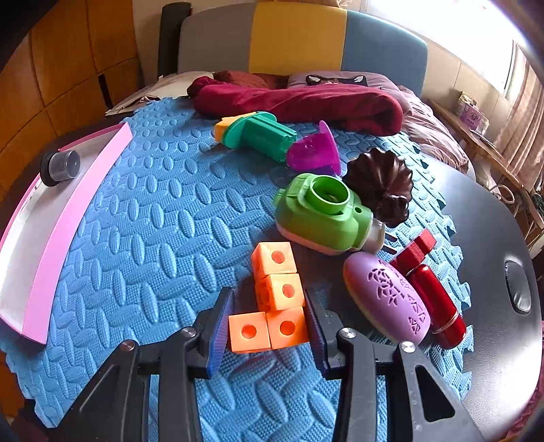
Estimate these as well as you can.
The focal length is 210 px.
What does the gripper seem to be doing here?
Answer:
Grasping or placing an orange block piece
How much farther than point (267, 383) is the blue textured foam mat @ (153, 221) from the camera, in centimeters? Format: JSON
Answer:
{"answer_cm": 5.9}
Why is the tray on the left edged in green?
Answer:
It isn't; its edge is pink.
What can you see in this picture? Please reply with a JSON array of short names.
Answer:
["black gripper fingers", "orange block piece", "blue textured mat", "green rounded object", "purple oval object", "red object", "dark brown bumpy object", "teal and orange object", "small purple object", "white tray with pink edge", "dark cylinder", "dark red cloth", "cushions"]
